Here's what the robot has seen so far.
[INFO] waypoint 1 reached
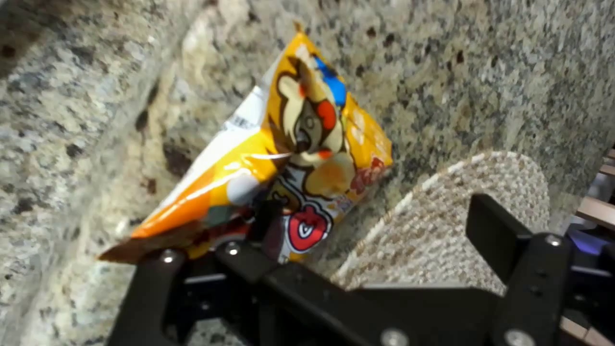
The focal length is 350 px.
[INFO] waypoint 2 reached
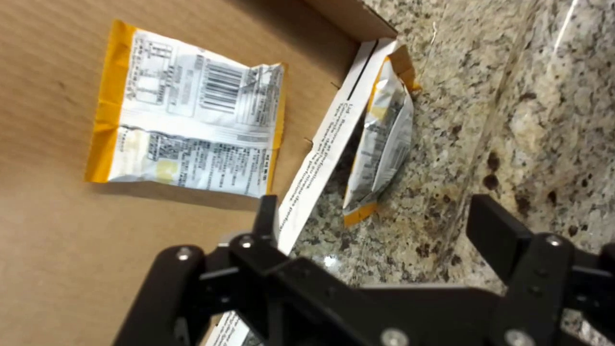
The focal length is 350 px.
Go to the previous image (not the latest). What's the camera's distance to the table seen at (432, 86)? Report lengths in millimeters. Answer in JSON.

{"estimate_mm": 204}

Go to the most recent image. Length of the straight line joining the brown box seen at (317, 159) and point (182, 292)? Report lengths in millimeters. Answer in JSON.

{"estimate_mm": 163}

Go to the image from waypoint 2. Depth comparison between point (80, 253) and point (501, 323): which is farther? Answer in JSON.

{"estimate": "point (80, 253)"}

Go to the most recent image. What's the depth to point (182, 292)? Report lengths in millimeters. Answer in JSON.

{"estimate_mm": 91}

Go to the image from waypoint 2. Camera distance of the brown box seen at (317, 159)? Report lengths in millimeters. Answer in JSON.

{"estimate_mm": 244}

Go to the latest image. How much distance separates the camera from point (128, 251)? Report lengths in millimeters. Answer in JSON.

{"estimate_mm": 225}

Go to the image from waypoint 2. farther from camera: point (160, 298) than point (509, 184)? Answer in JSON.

{"estimate": false}

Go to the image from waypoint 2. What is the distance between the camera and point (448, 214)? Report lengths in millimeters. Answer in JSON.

{"estimate_mm": 231}

